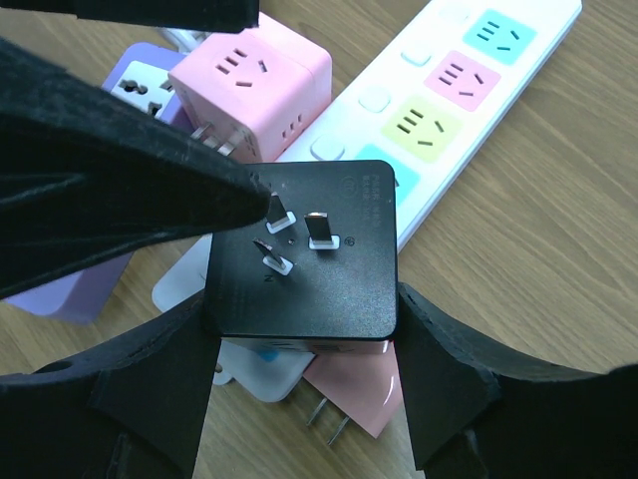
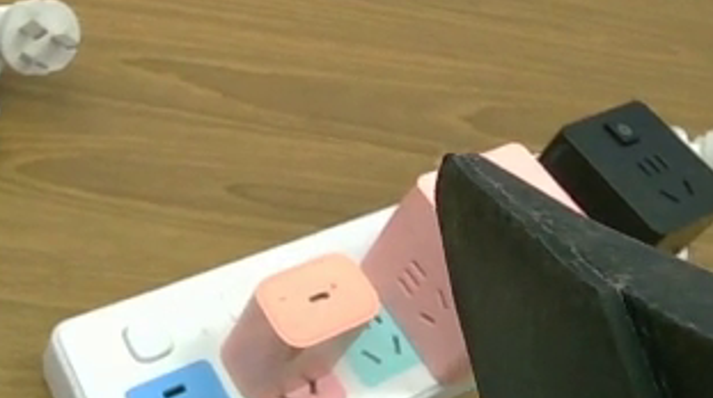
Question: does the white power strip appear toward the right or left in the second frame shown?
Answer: left

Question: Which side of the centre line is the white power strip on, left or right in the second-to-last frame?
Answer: right

